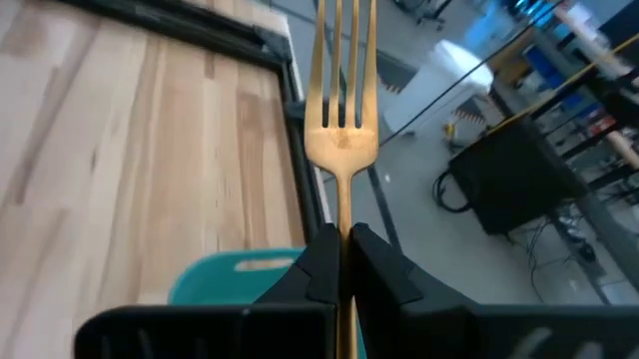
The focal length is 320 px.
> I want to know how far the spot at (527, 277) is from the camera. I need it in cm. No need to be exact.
201 cm
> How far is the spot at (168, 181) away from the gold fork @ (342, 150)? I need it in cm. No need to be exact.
24 cm
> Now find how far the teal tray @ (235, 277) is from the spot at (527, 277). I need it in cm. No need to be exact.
231 cm
